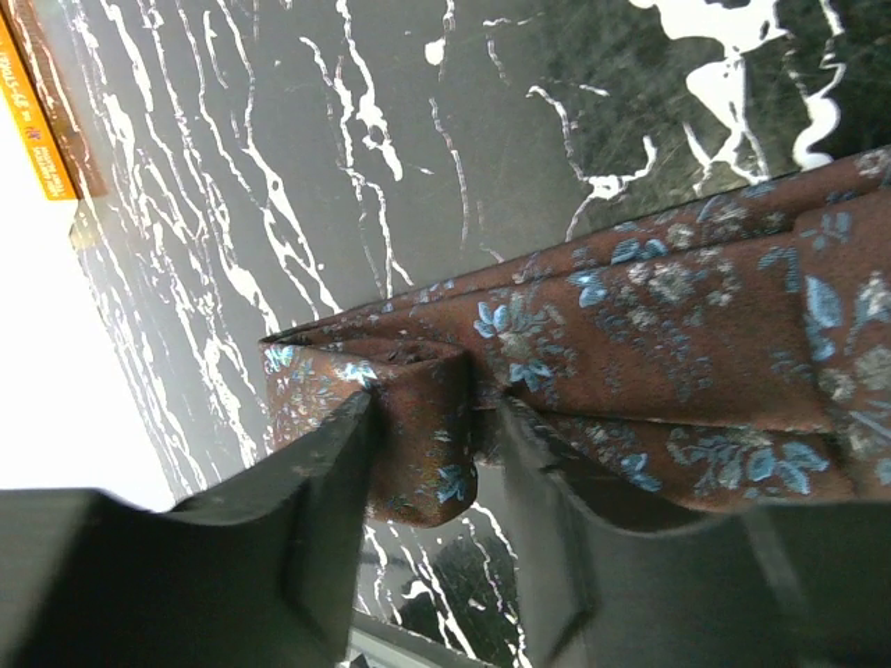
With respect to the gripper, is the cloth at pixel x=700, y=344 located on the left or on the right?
right
